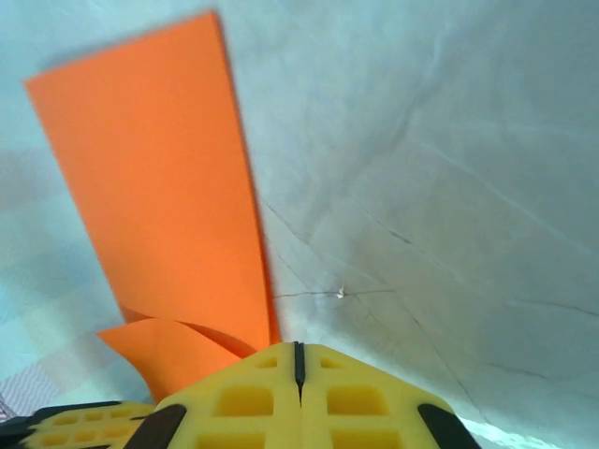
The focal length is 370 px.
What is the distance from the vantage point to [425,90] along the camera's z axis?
0.215 ft

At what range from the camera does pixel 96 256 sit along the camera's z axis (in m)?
0.172

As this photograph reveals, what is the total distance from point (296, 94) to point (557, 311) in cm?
6.7

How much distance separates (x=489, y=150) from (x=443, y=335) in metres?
0.042

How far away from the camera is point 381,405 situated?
0.219 ft

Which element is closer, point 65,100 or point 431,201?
point 431,201

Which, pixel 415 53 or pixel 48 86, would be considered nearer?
pixel 415 53

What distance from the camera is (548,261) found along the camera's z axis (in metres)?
0.064

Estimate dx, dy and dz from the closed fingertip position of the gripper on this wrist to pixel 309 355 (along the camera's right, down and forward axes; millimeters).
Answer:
(2, -6, -11)

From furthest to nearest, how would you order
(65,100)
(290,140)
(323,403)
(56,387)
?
1. (56,387)
2. (65,100)
3. (290,140)
4. (323,403)

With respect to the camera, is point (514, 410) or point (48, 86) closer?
point (514, 410)

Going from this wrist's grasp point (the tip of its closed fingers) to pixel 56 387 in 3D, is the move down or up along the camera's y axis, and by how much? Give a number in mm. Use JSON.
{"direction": "down", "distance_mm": 109}

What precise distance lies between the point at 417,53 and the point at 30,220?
0.223m

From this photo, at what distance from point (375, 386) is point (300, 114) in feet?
0.192

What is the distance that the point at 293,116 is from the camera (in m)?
0.083

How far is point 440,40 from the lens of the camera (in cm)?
6.1

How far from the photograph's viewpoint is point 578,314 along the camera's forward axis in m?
0.065

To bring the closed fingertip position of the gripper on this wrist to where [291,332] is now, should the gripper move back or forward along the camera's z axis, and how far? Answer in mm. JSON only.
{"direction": "forward", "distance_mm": 19}

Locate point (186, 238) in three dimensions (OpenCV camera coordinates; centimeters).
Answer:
(-3.7, 0.4, 12.4)

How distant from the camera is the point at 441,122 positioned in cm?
6.6

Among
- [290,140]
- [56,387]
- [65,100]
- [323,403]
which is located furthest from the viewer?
[56,387]

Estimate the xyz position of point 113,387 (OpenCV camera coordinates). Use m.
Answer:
(-0.115, 0.102, 0.230)

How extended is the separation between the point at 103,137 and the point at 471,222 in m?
0.121

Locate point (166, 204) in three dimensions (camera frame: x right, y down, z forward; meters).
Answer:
(-0.043, -0.007, 0.123)

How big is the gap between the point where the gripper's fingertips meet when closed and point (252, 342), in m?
0.036

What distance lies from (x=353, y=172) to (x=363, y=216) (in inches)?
0.40

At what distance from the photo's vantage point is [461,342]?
8.0 centimetres
